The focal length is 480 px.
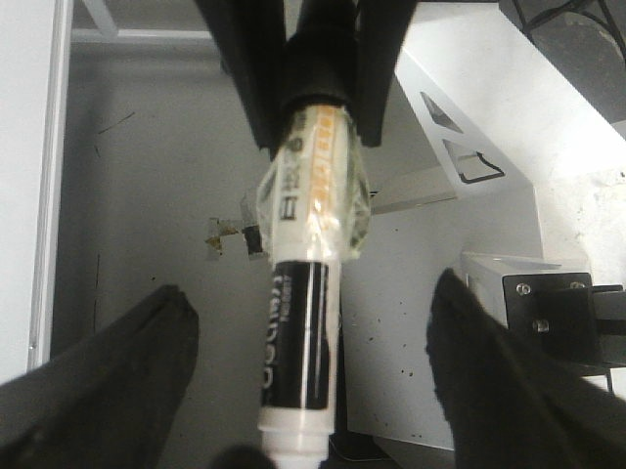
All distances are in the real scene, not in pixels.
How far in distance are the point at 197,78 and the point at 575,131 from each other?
91.9 centimetres

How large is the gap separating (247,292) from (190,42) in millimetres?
595

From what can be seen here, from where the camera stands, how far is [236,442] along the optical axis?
39.86 inches

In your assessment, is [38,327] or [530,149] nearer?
[38,327]

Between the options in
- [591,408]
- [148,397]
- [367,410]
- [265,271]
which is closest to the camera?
[591,408]

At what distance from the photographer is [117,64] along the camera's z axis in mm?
1152

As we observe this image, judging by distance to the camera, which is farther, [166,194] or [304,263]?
[166,194]

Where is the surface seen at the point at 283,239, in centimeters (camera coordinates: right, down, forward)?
(-0.7, 0.6, 10.4)

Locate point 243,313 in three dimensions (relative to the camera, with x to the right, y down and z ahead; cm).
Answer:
(-15.7, 22.3, 106.5)

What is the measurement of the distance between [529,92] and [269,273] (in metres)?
0.755

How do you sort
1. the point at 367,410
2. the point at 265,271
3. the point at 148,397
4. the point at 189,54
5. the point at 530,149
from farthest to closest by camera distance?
the point at 189,54
the point at 265,271
the point at 367,410
the point at 530,149
the point at 148,397

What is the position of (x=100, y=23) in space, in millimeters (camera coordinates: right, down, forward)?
(-444, -393, 1005)

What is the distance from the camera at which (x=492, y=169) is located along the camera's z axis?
0.524m

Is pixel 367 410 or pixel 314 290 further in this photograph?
pixel 367 410

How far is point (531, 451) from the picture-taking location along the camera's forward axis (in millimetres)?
71

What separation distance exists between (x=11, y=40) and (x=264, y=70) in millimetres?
383

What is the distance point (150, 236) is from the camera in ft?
3.528

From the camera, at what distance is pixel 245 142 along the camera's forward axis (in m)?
1.148

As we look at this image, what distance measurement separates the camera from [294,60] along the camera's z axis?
11.3 centimetres

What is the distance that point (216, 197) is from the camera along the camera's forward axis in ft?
3.651

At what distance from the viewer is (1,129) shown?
0.375 metres

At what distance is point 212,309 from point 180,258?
135mm

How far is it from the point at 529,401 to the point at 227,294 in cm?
103.3
